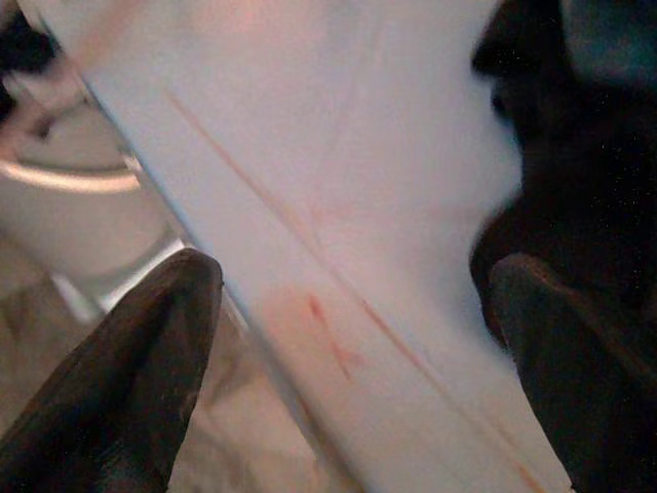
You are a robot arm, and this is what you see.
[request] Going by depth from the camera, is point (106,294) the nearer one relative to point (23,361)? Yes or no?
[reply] yes
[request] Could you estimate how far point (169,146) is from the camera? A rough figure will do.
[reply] 0.20 m
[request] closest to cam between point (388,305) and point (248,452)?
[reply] point (388,305)
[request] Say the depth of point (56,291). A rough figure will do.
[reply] 1.08 m
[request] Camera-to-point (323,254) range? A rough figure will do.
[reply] 0.16 m
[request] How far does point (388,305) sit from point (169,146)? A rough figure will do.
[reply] 0.13 m
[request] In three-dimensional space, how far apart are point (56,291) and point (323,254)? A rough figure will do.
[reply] 1.16 m
